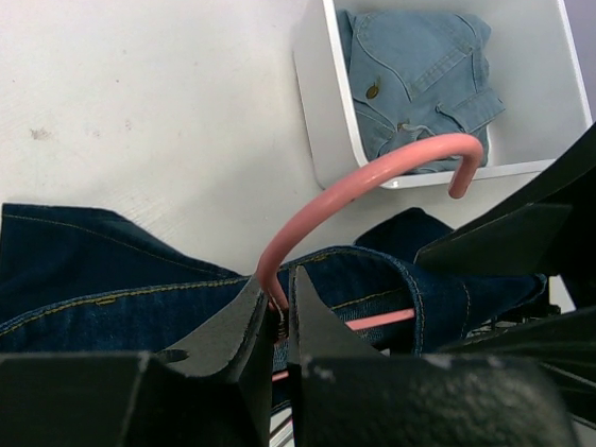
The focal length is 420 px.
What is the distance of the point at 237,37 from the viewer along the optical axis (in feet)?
1.852

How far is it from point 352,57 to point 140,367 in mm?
549

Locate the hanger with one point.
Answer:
(365, 179)

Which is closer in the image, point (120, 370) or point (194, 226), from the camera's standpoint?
point (120, 370)

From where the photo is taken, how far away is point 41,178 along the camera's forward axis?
18.18 inches

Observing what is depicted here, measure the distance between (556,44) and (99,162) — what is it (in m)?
0.601

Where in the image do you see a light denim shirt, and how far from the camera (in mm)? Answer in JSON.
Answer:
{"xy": [419, 68], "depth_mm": 529}

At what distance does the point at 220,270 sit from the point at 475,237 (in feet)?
1.184

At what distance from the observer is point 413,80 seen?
52.4cm

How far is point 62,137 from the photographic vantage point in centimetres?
47.5

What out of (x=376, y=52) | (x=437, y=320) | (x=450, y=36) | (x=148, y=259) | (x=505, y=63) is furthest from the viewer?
(x=505, y=63)

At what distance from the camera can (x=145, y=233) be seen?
1.587 ft

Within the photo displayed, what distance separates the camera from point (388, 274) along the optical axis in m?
0.220

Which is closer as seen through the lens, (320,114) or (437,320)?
(437,320)

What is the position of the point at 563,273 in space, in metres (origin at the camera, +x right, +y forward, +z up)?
(0.139, 0.215, -0.026)

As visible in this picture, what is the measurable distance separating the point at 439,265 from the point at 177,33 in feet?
1.567

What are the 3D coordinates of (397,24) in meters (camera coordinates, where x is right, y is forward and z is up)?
(0.129, 0.538, 0.257)

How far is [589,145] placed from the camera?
176 millimetres

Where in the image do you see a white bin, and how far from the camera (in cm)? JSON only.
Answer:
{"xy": [318, 84], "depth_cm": 48.4}

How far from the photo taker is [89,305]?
8.30 inches

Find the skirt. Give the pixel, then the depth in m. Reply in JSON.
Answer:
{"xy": [89, 275], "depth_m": 0.448}
